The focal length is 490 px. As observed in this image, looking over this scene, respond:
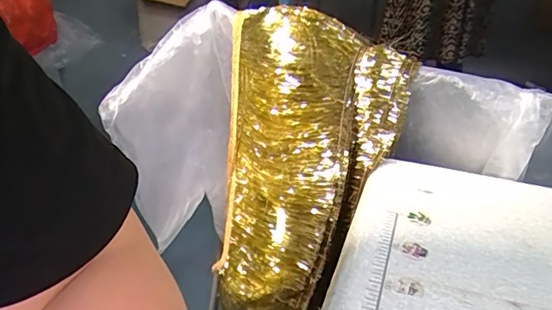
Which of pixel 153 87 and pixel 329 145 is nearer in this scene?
pixel 329 145

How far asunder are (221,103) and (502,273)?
0.506 meters

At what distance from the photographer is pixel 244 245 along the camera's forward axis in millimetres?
750

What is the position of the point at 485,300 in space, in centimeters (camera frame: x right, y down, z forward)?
(17.1, 11.8, 39.0)

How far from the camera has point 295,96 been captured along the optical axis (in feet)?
1.910

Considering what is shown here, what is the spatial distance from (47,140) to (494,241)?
0.390m

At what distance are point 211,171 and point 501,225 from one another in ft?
1.896

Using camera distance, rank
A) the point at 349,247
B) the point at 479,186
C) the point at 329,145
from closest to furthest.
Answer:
the point at 349,247
the point at 479,186
the point at 329,145

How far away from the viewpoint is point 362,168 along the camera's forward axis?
0.586 meters

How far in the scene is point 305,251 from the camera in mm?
652

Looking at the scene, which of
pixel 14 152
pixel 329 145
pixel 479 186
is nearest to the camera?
pixel 14 152

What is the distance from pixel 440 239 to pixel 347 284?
0.111 m

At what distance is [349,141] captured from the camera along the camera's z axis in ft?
1.903

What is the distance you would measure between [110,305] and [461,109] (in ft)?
1.342

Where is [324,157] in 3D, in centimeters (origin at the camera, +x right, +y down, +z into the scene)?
(5.9, 0.2, 59.5)

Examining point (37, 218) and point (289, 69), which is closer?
point (37, 218)

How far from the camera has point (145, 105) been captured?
724mm

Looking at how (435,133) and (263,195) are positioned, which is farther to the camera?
(263,195)

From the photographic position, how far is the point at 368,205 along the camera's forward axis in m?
0.507

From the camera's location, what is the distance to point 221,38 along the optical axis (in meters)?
0.698

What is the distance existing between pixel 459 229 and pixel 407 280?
0.319 feet

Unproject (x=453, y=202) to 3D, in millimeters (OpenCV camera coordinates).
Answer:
(186, 50, 506)

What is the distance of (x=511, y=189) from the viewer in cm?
53.3
